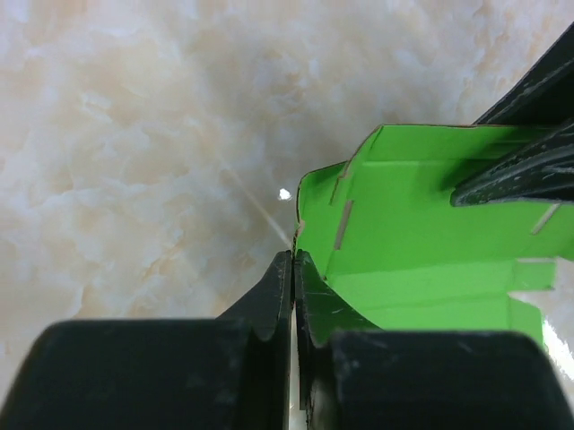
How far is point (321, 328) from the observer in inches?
2.83

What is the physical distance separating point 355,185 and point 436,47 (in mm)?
169

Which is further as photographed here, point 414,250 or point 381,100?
point 381,100

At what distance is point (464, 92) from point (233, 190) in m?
0.190

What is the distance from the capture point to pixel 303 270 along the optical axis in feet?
0.392

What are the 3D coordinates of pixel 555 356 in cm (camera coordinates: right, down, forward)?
(19.9, 10.7, 26.1)

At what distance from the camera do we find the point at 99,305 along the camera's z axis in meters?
0.173

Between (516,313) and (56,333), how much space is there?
275 millimetres

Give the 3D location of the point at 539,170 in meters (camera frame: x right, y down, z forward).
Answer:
(0.095, -0.017, 0.133)

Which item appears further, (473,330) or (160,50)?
(160,50)

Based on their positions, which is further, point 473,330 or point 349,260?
point 349,260

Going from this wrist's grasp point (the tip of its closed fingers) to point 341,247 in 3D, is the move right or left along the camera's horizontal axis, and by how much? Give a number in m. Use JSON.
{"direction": "right", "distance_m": 0.025}

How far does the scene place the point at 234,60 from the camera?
0.209m

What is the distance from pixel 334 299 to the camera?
93 millimetres

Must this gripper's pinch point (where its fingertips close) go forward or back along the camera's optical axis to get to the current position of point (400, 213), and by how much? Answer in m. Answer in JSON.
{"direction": "forward", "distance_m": 0.027}

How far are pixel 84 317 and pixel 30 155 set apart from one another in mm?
85

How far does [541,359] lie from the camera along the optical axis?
32 mm

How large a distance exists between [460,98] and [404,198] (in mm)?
140

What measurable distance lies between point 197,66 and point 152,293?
0.425ft

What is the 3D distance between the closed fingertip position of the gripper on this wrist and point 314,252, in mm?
23

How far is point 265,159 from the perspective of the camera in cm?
20.8

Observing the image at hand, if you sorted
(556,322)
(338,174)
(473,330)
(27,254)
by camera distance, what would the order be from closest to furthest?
(473,330), (338,174), (27,254), (556,322)

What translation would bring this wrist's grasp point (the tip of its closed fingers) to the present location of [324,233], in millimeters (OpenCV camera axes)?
(14, -11, 17)

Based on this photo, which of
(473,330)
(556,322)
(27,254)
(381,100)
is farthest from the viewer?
(556,322)

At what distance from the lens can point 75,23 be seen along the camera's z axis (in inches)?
7.23

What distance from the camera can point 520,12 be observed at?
29.0 centimetres

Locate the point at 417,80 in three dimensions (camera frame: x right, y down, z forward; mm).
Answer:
(90, -97, 249)
